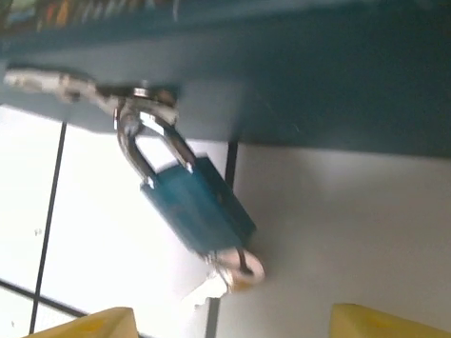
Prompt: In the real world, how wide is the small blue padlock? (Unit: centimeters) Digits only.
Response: 1.9

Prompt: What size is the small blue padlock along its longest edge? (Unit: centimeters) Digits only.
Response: 4.3

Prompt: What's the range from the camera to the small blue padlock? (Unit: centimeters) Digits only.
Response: 9.2

